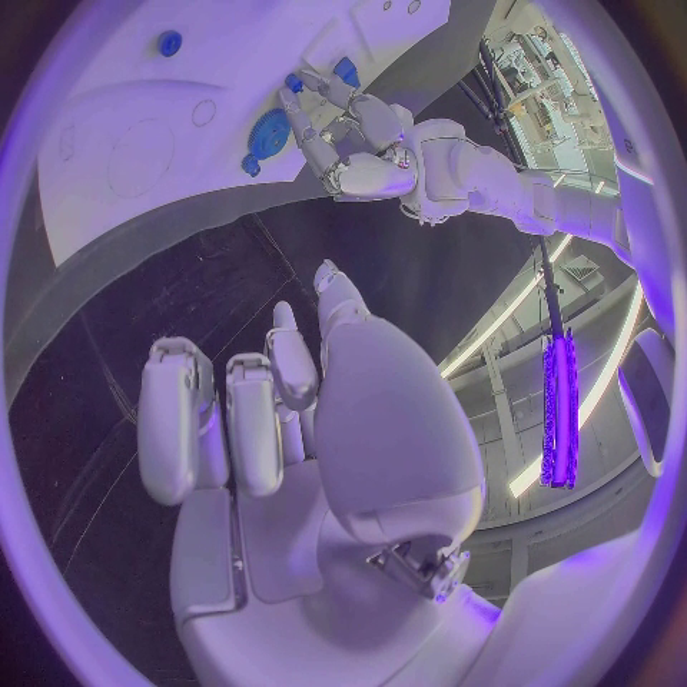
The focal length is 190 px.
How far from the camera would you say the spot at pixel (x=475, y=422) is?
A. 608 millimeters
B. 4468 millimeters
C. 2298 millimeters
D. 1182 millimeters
C.
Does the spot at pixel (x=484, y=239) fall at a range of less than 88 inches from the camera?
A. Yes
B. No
A.
